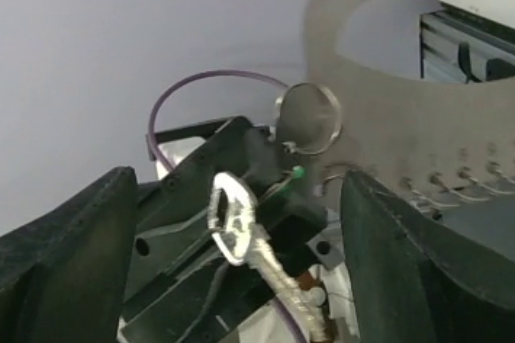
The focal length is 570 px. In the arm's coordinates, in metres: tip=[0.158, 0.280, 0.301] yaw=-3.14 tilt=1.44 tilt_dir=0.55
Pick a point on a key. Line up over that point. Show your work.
Key: at (253, 227)
Where the gripper would land: right of the image
Offset right in the image ≈ 0.014 m (measured in the arm's xy plane; from this camera angle, the point appears left of the landing spot)
Offset up in the image ≈ -0.027 m
Image right, in the arm's axes = (cos(yaw), sin(yaw)) = (cos(-3.14), sin(-3.14)) = (-1.000, -0.002)
Image up, in the arm's axes = (-sin(yaw), cos(yaw)) = (0.002, -1.000)
Move = offset right × image right + offset up × image up = 0.014 × (-1.000, -0.002) + (-0.027) × (0.002, -1.000) = (-0.014, 0.027) m
Goal = tip + move = (0.158, 0.280) + (-0.014, 0.027) = (0.144, 0.307) m
Distance to move = √((-0.014)² + 0.027²) = 0.030 m
Lined up before the move (within 0.02 m)? 0.030 ≥ 0.02, so no
